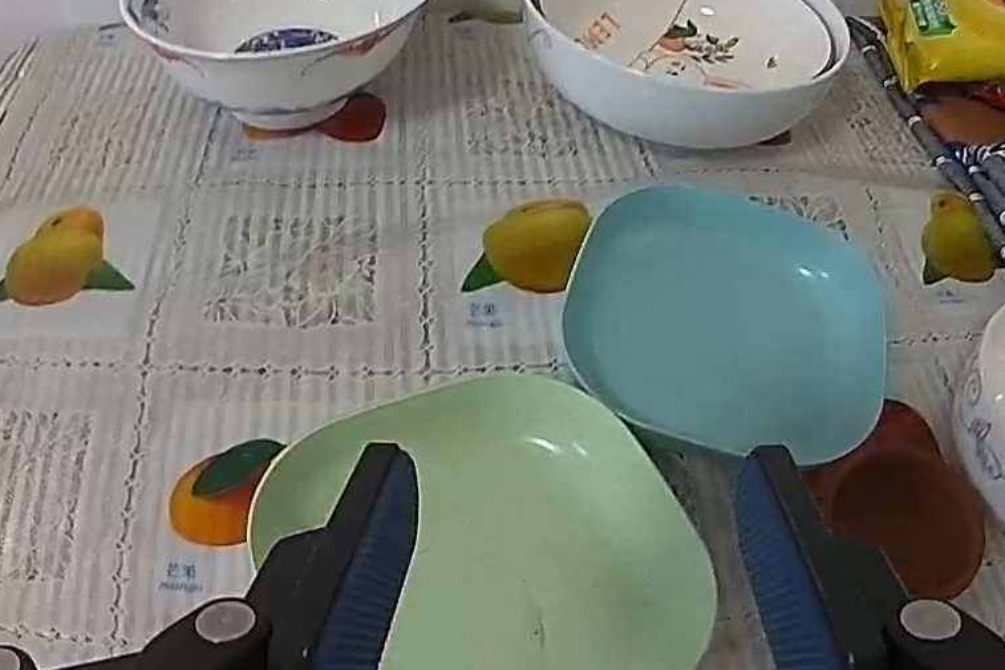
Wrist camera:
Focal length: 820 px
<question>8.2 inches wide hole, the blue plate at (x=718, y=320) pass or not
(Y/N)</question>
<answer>Y</answer>
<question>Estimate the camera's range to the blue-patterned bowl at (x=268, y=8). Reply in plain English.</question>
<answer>The z-distance from the camera to the blue-patterned bowl at (x=268, y=8) is 0.467 meters.</answer>
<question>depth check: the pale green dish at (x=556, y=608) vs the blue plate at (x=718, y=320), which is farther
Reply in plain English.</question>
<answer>As for the pale green dish at (x=556, y=608) and the blue plate at (x=718, y=320), the farther away is the blue plate.</answer>
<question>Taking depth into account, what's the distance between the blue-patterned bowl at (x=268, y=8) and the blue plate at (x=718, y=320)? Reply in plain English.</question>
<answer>The blue-patterned bowl at (x=268, y=8) and the blue plate at (x=718, y=320) are 0.330 meters apart.</answer>
